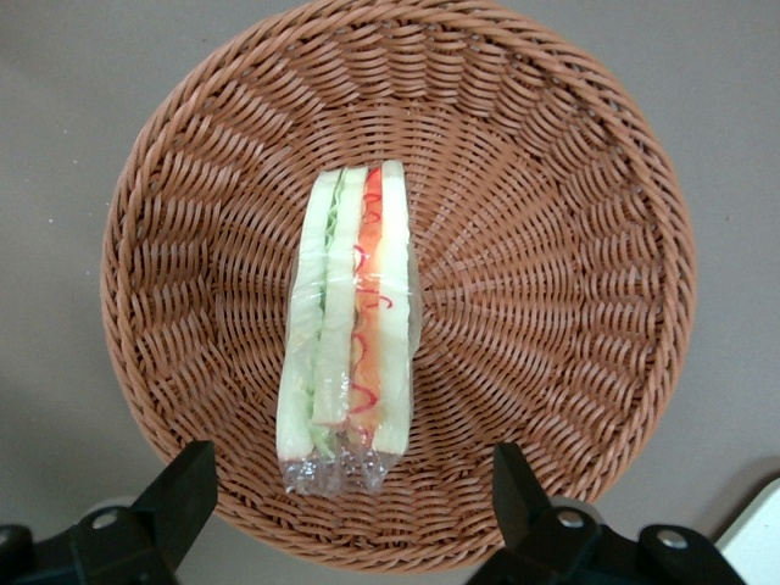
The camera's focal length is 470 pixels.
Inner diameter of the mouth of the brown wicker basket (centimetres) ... 27
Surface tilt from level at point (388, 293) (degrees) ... 38
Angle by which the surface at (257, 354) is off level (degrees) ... 5
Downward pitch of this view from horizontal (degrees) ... 81
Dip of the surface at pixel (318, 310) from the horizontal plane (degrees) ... 41
